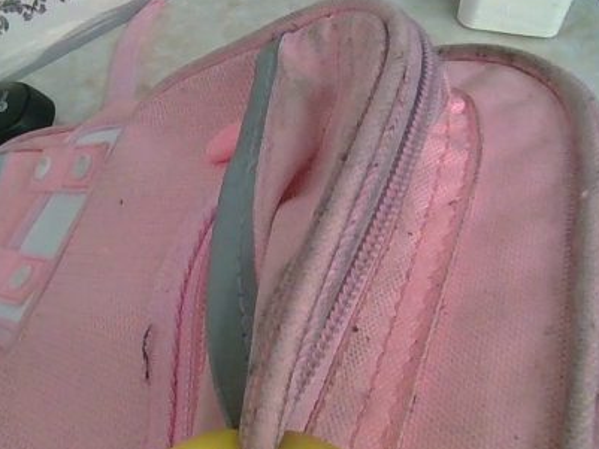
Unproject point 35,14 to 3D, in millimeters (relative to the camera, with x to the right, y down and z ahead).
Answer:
(-214, -171, 464)

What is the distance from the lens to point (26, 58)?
18.88 inches

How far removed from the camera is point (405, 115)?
0.123 m

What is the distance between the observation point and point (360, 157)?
11.4 cm

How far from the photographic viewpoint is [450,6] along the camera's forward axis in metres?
0.543

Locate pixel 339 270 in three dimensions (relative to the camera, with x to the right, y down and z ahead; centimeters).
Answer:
(0.7, 0.8, 10.4)

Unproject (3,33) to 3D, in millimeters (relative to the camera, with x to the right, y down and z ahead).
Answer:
(-236, -153, 454)

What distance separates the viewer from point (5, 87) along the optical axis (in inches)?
16.77

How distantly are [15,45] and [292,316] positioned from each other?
467mm

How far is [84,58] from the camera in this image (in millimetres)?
489

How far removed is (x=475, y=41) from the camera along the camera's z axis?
1.694ft

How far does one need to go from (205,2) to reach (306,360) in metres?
0.502

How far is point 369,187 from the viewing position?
112mm

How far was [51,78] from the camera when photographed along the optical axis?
47.4 centimetres

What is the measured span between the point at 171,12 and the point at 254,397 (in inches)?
19.73
